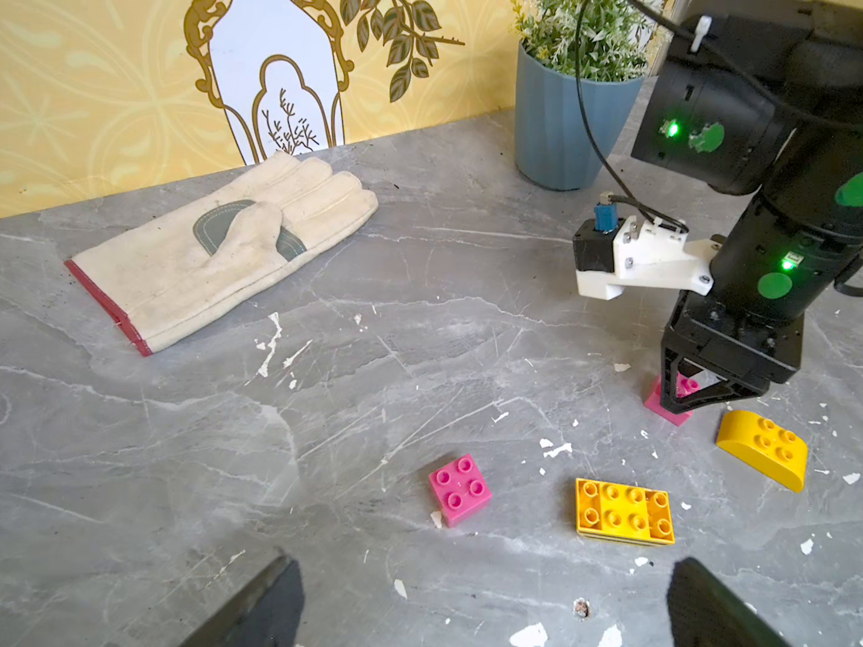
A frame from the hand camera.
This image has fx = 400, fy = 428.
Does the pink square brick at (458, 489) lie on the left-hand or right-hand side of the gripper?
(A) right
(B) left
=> B
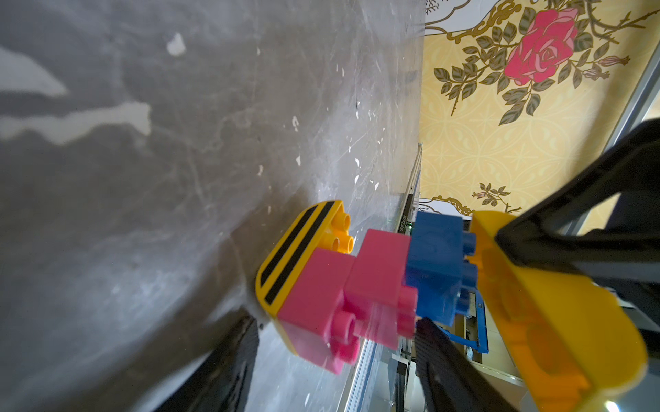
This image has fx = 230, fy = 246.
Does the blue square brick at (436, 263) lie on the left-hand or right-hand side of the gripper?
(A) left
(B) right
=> B
